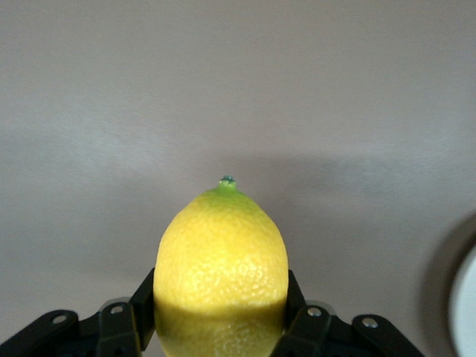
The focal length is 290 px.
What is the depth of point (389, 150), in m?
0.264
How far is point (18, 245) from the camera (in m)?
0.245
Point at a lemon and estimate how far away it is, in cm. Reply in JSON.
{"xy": [220, 275], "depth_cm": 11.7}
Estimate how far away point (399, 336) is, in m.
0.098
